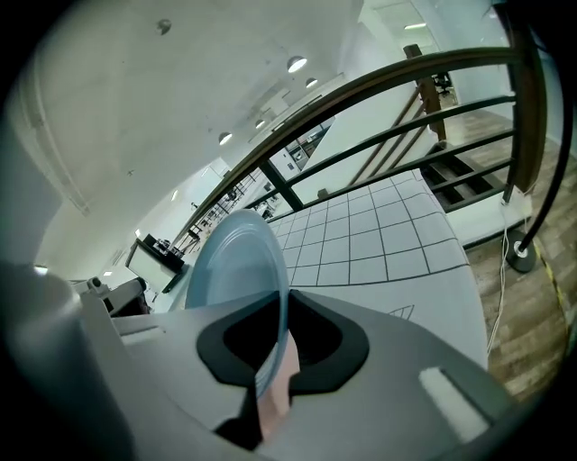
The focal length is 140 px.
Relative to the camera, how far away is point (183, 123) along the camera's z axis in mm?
2774

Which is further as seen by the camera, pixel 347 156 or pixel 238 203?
pixel 238 203

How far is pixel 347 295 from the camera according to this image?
0.21m

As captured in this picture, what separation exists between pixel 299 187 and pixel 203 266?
2298mm

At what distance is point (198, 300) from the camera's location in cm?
18.3

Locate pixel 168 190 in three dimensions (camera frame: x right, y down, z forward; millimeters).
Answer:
(-3735, -1063, 3296)

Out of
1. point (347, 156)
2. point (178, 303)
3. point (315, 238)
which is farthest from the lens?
point (178, 303)

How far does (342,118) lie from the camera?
144.1 centimetres

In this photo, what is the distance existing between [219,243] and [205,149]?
5.65 metres

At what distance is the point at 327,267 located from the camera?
0.28 meters

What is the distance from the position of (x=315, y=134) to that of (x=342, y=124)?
553.0 cm

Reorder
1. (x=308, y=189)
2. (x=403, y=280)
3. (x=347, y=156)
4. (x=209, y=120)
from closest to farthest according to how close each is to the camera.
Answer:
1. (x=403, y=280)
2. (x=347, y=156)
3. (x=308, y=189)
4. (x=209, y=120)

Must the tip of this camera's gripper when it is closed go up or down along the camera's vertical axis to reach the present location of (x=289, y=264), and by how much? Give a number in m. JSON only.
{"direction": "down", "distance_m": 0.054}

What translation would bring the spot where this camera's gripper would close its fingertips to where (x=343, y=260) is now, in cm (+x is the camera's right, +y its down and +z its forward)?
(12.0, 2.2, 16.2)

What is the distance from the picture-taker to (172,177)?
3352 mm

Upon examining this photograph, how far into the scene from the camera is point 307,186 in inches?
89.75

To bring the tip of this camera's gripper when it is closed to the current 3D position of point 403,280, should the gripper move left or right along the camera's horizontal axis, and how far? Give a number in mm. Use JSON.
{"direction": "right", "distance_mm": 188}

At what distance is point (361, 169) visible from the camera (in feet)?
5.87

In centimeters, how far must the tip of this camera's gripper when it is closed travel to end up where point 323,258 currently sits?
21.9

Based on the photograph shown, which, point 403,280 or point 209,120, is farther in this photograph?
point 209,120

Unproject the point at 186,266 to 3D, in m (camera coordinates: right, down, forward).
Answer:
(-0.980, 0.399, 1.078)

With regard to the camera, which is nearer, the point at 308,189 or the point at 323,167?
the point at 323,167

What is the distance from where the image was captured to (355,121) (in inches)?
54.75

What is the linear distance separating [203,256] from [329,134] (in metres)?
2.04

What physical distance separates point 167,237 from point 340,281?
554.3cm

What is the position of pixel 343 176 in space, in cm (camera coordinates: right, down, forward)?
(82.0, -74.0, 194.9)

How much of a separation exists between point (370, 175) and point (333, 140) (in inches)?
29.97
